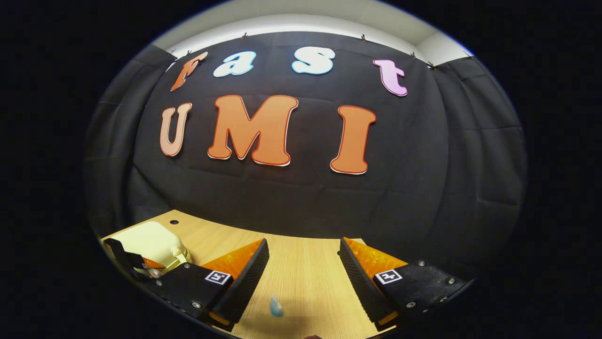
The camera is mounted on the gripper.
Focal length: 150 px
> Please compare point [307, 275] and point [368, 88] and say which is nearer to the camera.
point [307, 275]
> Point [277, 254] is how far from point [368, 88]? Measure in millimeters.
about 826 millimeters
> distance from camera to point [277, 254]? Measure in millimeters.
about 501 millimeters
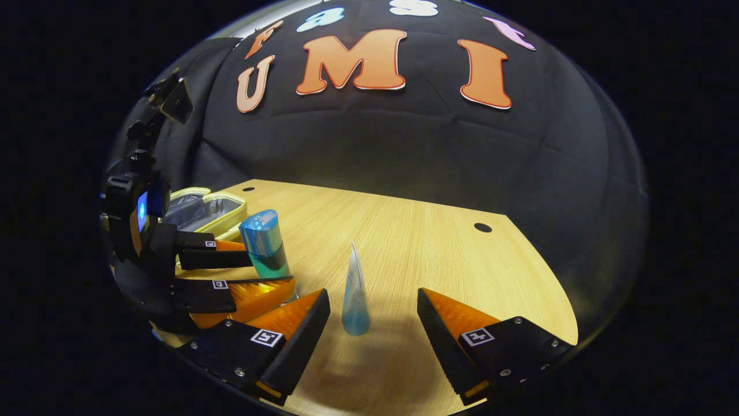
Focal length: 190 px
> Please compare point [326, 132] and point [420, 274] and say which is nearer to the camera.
point [420, 274]
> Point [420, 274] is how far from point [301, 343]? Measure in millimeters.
about 239 millimeters
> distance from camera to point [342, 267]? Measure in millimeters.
about 290 millimeters
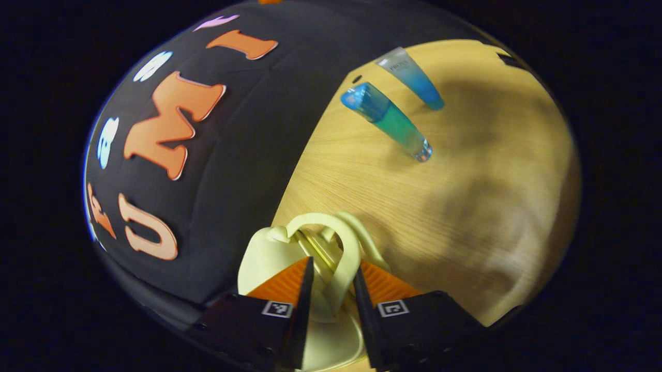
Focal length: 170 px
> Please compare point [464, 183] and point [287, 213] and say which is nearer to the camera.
point [464, 183]
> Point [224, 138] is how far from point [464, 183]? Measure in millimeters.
about 633 millimeters
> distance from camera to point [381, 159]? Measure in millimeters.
about 302 millimeters
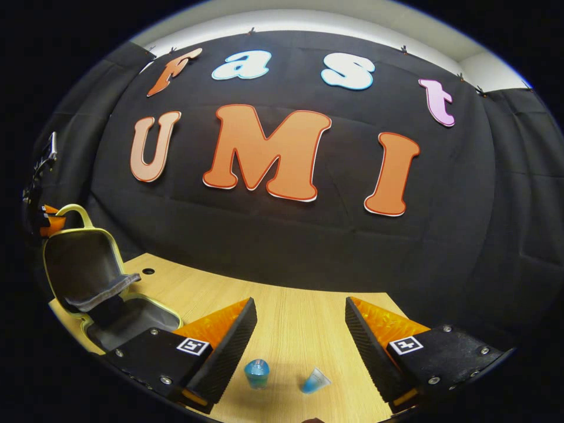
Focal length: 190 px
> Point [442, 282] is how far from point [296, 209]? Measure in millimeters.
about 723 millimeters
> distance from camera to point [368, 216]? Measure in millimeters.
about 518 millimeters
